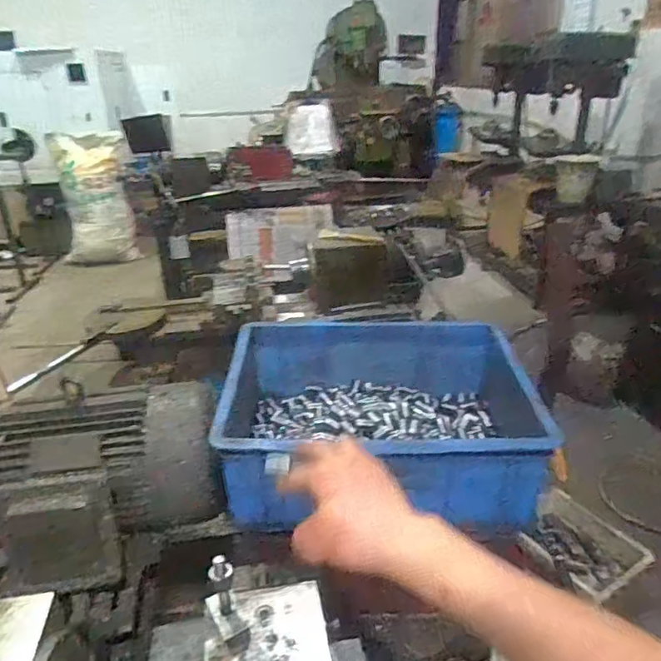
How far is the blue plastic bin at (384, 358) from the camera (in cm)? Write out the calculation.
Edges: (209, 433), (561, 433)
Physical size: about 49.9 cm
Apparent size = 561 - 209 = 352 px
Focal length: about 550 px
Depth = focal length * physical size / apparent size = 550 * 49.9 / 352 = 78.0 cm
